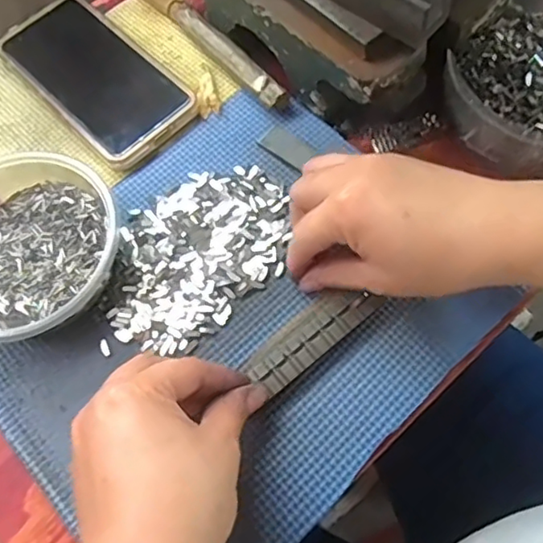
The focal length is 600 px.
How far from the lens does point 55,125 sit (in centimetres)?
42.6

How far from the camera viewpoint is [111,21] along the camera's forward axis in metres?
0.449

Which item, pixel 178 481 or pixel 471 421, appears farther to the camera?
pixel 471 421

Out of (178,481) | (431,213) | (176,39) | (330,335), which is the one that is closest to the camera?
(178,481)

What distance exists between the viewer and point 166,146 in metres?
0.414

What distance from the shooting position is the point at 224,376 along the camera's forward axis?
0.304 m

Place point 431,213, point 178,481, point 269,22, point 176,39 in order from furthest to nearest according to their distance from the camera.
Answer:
point 176,39 > point 269,22 > point 431,213 > point 178,481

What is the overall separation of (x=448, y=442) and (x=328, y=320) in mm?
190

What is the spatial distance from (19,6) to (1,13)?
0.065 feet

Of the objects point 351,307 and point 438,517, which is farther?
point 438,517

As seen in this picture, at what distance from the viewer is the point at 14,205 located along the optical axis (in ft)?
1.220

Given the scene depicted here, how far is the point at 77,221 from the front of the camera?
1.170 ft

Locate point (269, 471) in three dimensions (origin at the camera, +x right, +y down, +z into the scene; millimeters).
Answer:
(-1, 105, 322)

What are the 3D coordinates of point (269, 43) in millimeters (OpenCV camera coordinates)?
(-2, -150, 391)

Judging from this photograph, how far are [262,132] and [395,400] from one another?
19.5 centimetres

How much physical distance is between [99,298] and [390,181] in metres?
0.186

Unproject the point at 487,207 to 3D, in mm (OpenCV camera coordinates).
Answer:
(100, -30, 279)

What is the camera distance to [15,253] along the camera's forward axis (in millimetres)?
359

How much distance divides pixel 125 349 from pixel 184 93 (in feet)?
0.596

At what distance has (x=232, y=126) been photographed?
0.412m

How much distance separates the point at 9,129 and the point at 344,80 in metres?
0.243

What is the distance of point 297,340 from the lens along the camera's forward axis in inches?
13.26

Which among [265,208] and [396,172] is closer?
[396,172]
